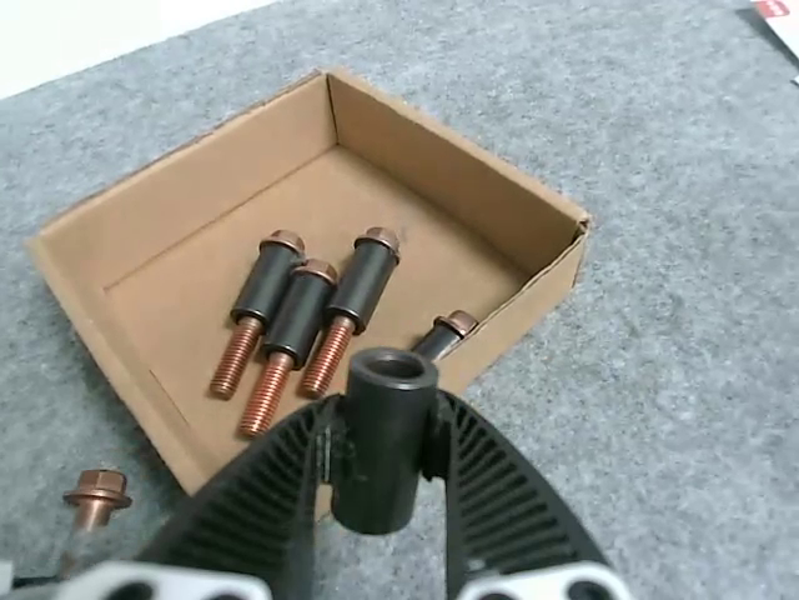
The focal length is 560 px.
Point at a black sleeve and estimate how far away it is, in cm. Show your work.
Position in the image: (385, 438)
Endpoints: (356, 531), (401, 350)
Size in pixels = sqrt((401 - 356)^2 + (531 - 350)^2) = 187 px
Actual size: about 4.0 cm
Depth = focal length * actual size / size in pixels = 560 * 4.0 / 187 = 12.0 cm
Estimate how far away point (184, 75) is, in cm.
35.7
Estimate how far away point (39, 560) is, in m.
0.177
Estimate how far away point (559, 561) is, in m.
0.080
